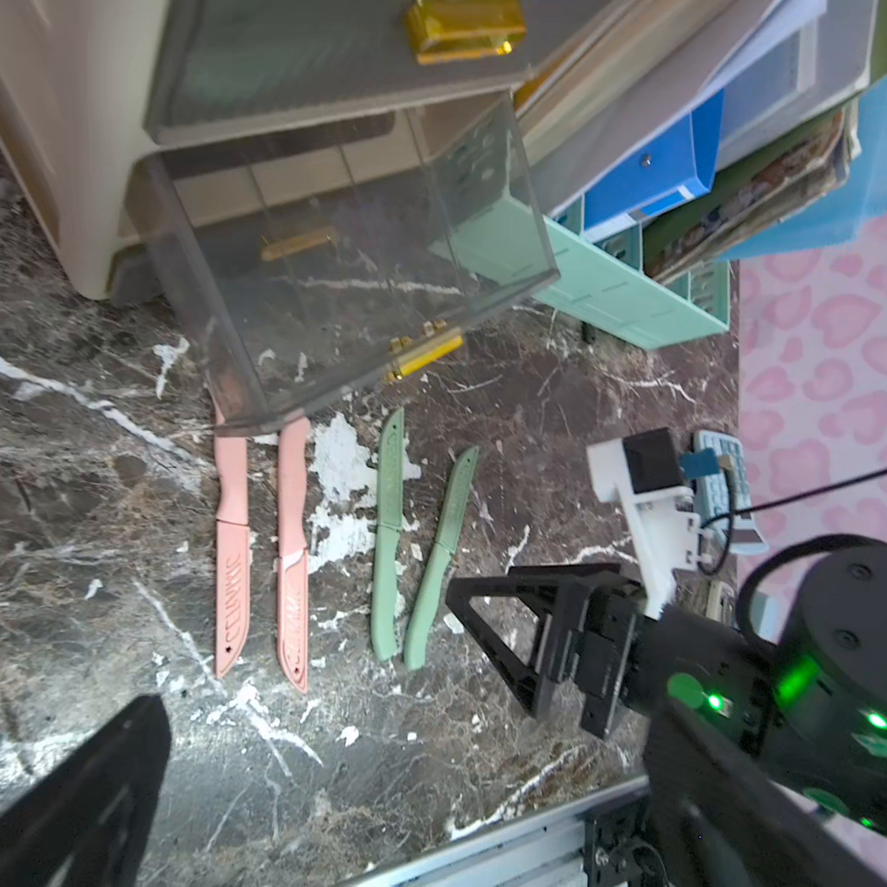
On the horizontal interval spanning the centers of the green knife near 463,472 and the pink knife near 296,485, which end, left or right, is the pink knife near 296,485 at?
left
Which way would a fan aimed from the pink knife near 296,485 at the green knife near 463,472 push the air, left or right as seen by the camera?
right
